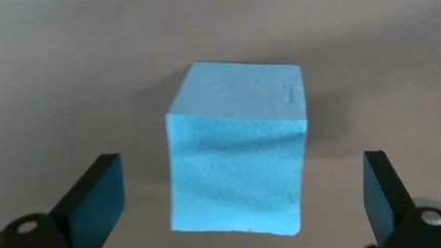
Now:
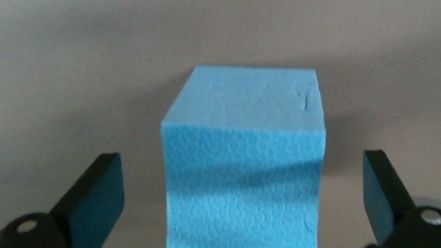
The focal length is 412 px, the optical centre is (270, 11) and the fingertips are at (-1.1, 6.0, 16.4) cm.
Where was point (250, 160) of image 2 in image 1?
[242, 146]
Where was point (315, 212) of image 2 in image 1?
[298, 188]
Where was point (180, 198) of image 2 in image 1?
[183, 179]
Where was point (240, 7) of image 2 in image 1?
[233, 0]
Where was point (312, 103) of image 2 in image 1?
[295, 95]
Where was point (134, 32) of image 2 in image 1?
[135, 30]
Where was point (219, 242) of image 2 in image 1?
[217, 214]
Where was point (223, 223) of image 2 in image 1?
[220, 198]
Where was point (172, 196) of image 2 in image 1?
[175, 177]
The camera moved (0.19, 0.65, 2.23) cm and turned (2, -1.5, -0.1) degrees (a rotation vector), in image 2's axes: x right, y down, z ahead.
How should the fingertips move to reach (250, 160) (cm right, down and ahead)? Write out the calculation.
In image 1: (242, 146)
Lens distortion: small
With the camera's turn undone = (242, 146) rotated by (-2, 1.5, 0.1) degrees = (252, 162)
Shift in x = 252 - 250 = 2 px, too small to triangulate
Depth by eye ~ 14.2 cm
Right of the camera = (x - centre x) * depth / focal length = (250 - 270) * 14.2 / 412 = -0.7 cm
Down from the camera = (y - centre y) * depth / focal length = (160 - 11) * 14.2 / 412 = 5.1 cm
Offset = (right, down, depth) - fingertips = (-0.7, 5.1, 14.2) - (-1.1, 6.0, 16.4) = (0.4, -0.9, -2.2) cm
Would the fingertips close on that exact spot? maybe
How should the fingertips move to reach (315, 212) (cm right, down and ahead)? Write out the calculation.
In image 1: (298, 188)
Lens distortion: small, but the parallax is too slight for a reliable depth
Depth by eye ~ 14.4 cm
Right of the camera = (x - centre x) * depth / focal length = (315 - 270) * 14.4 / 412 = 1.6 cm
Down from the camera = (y - centre y) * depth / focal length = (212 - 11) * 14.4 / 412 = 7.0 cm
Offset = (right, down, depth) - fingertips = (1.6, 7.0, 14.4) - (-1.1, 6.0, 16.4) = (2.7, 1.0, -2.0) cm
Would the fingertips close on that exact spot? maybe
